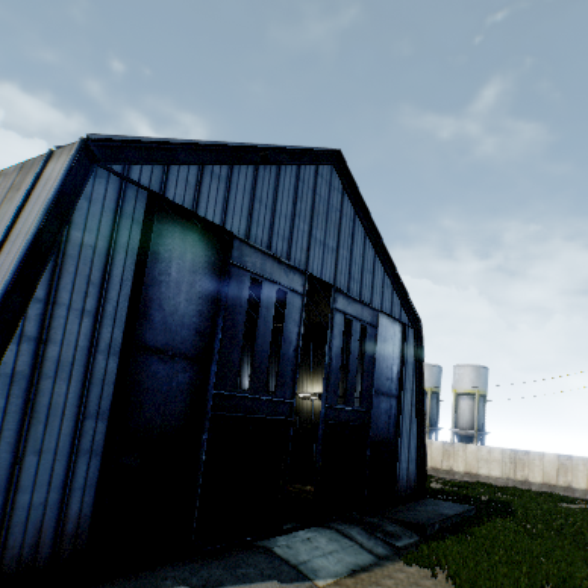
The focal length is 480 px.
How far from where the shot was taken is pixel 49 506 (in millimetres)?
11778

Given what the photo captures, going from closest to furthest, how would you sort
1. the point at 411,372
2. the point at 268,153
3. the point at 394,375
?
the point at 268,153
the point at 394,375
the point at 411,372

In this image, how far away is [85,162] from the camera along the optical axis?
13.2m

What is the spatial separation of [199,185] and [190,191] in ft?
1.58

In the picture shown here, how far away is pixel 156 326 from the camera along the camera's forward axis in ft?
50.0

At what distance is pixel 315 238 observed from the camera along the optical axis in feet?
71.5

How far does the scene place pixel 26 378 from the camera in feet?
38.2

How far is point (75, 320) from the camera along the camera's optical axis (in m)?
12.7

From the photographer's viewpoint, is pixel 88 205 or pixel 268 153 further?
pixel 268 153

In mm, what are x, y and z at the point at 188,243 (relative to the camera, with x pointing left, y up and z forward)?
(3415, 1646, 16482)

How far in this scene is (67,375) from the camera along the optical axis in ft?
40.7

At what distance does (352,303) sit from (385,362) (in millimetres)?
5086

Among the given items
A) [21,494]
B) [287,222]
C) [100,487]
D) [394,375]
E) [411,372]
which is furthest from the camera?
[411,372]

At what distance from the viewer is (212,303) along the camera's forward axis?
1718cm

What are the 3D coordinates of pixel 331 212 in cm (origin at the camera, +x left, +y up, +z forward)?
(-181, 377, 2296)

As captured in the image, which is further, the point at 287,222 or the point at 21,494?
the point at 287,222

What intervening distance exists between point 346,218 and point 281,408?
33.5 ft

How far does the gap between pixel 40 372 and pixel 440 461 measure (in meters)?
45.3

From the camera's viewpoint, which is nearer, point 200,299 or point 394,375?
point 200,299

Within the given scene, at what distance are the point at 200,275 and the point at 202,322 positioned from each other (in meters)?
1.59

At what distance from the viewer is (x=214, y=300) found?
1725cm

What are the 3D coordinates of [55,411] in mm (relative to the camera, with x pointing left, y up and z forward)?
(5732, -2866, 12087)

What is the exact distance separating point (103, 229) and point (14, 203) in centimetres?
235
